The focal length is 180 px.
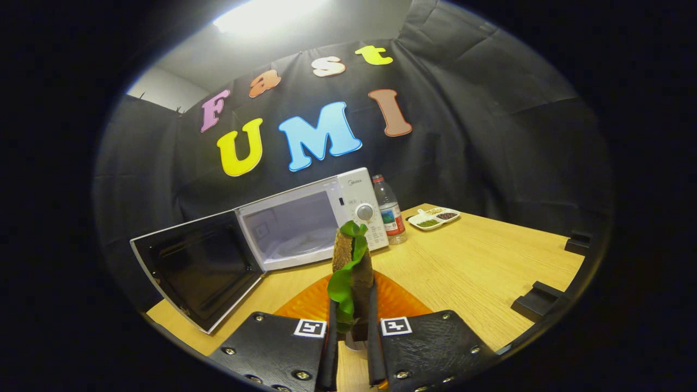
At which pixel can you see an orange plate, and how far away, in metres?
(397, 302), 0.086 metres

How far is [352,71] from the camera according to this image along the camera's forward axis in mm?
720

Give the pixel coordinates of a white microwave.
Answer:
(313, 220)

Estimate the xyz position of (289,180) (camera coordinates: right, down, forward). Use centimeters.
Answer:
(-29.0, -11.8, 77.0)

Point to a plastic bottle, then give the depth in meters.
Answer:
[389,209], 0.454 meters

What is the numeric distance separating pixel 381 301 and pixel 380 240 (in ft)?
1.193

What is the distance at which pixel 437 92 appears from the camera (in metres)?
0.668

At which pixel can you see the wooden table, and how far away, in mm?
(463, 272), 255 mm

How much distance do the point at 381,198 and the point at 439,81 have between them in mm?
806

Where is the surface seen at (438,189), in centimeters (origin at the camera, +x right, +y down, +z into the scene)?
(40.6, -7.6, 78.1)

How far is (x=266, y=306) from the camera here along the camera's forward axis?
0.298m

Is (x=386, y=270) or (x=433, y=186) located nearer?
(x=386, y=270)

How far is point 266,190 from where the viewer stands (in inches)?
30.52

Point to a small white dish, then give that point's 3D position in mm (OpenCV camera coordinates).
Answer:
(432, 221), at (246, 67, 513)

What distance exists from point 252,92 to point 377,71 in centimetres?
74.4

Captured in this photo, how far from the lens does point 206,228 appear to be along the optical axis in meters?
0.282

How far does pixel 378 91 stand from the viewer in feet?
2.370

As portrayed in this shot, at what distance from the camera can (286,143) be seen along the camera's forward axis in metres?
0.748

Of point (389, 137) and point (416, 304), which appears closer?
point (416, 304)

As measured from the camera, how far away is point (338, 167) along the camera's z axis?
0.756 m

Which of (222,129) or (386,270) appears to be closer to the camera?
(386,270)
